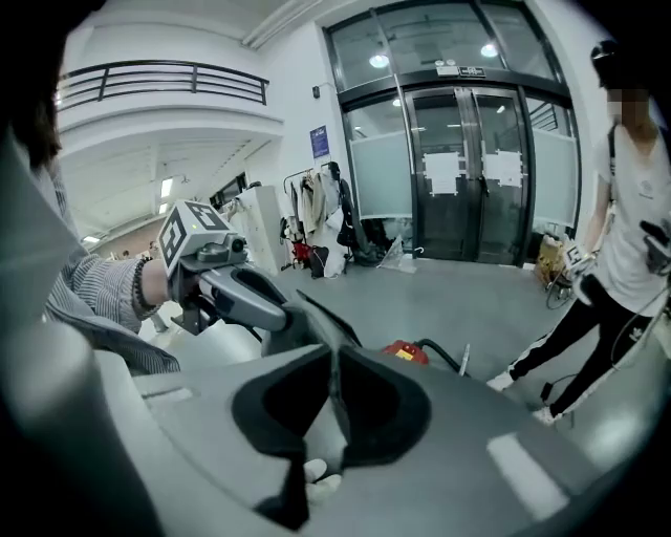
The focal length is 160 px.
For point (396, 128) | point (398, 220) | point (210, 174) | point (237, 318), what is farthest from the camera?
point (210, 174)

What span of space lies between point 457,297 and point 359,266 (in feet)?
4.558

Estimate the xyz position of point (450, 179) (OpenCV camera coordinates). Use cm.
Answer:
(150.6, -116.4, 167.5)

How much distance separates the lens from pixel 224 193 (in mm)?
4404

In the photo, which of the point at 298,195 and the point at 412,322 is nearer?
the point at 412,322

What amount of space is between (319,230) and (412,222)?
138.6cm

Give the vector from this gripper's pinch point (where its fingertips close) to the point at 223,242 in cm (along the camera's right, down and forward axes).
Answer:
(-14.0, -8.5, 7.2)

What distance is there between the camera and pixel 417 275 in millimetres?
1896

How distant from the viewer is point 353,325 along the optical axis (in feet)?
4.339

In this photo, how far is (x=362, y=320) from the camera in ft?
4.500

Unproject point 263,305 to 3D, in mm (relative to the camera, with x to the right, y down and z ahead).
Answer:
(-74, 39, 149)

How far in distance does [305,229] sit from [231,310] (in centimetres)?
221.2

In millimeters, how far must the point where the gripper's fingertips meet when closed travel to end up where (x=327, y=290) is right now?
1839

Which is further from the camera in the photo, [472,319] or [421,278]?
[421,278]

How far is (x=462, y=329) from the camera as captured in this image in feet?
3.366

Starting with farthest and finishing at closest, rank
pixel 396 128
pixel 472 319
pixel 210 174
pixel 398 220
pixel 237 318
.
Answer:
pixel 210 174
pixel 398 220
pixel 396 128
pixel 472 319
pixel 237 318

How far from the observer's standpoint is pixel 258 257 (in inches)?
127.95

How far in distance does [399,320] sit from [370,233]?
190.8cm

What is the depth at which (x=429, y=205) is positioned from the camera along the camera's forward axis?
1961mm

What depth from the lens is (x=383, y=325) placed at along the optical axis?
1268 mm

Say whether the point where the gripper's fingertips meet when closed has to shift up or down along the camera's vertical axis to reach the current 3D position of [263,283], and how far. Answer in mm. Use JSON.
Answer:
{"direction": "up", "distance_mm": 31}

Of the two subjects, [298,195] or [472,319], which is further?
[298,195]

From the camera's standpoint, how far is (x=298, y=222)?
2.375m

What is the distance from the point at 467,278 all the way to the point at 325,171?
2.250 meters

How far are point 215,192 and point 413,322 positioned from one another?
22.277ft

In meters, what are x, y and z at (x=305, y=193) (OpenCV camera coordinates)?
(-0.444, -1.049, 2.098)

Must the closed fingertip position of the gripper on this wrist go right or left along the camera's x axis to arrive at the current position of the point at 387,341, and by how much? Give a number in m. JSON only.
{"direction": "right", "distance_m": 0.392}
